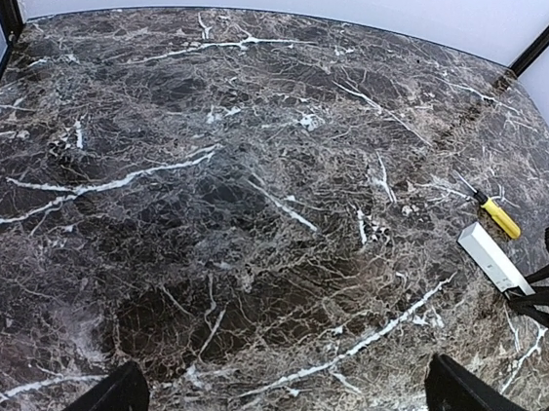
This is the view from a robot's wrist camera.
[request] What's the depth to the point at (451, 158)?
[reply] 444 millimeters
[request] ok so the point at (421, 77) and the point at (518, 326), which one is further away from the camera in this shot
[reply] the point at (421, 77)
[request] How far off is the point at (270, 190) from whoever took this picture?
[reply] 340 millimeters
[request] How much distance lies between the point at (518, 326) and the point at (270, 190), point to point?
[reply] 376 millimeters
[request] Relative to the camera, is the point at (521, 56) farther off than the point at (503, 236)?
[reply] yep
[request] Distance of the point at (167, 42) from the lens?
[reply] 402 millimeters
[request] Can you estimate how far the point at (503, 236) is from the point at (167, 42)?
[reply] 548 millimeters
